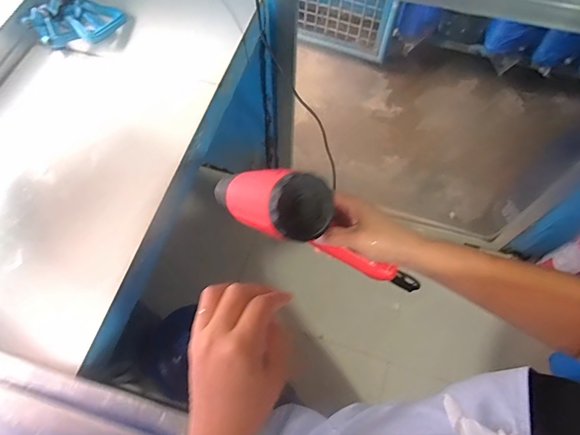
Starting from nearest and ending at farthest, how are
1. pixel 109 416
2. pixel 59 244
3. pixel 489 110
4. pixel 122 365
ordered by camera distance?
pixel 109 416 → pixel 59 244 → pixel 122 365 → pixel 489 110

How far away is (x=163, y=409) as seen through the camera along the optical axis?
50.2 centimetres

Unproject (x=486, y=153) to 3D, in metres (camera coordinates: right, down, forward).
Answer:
(0.936, -0.304, 1.933)

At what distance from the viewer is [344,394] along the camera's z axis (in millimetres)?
1295

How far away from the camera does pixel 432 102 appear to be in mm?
1929

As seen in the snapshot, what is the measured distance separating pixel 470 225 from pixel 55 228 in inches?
64.20

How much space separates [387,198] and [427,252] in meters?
1.202

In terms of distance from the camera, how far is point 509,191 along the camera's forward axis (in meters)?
1.973

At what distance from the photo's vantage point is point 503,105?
1.876 meters

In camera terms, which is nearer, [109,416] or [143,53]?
[109,416]

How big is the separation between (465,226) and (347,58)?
3.242ft

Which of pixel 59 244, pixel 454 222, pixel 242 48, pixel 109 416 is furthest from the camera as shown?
pixel 454 222

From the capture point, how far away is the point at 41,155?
0.776 meters

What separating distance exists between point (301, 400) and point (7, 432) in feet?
3.670

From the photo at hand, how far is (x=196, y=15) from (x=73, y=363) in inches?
29.60

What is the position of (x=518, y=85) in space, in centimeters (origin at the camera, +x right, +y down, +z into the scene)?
(104.6, -60.1, 187.7)

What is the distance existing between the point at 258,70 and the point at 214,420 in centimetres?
106.4

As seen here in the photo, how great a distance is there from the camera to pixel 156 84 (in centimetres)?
83.0

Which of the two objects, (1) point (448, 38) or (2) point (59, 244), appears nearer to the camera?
(2) point (59, 244)

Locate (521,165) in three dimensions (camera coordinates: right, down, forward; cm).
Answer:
(111.3, -24.7, 195.6)

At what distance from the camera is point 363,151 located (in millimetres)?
1894

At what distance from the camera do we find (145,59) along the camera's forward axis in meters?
0.851
